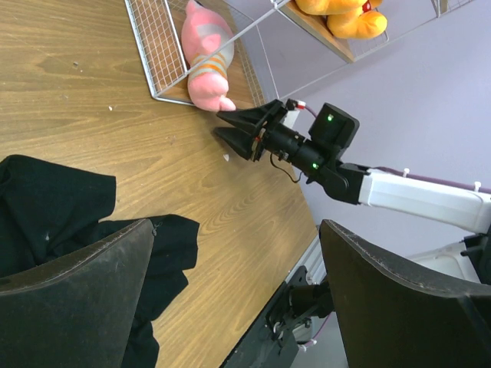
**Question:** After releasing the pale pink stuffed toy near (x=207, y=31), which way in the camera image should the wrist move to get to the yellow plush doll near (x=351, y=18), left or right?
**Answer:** right

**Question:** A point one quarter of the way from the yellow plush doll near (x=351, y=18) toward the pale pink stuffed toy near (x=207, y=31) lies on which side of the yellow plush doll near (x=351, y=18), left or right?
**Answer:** left

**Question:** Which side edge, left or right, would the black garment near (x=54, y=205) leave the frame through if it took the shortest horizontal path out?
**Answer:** left

